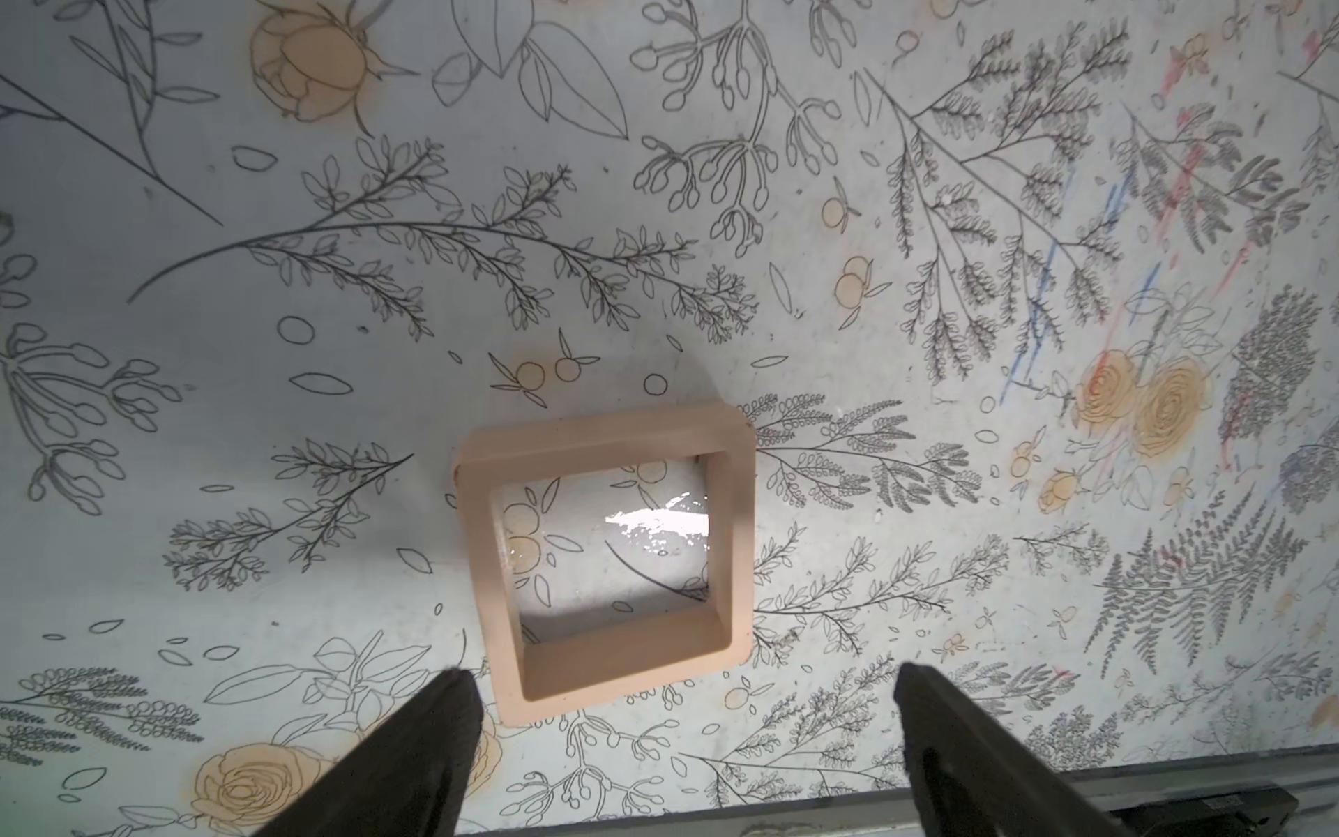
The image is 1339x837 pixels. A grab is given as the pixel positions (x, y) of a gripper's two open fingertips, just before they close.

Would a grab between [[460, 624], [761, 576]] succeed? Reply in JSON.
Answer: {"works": true}

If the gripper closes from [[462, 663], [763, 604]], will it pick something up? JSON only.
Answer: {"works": true}

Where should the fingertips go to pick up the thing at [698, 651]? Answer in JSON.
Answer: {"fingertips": [[445, 587], [765, 522]]}

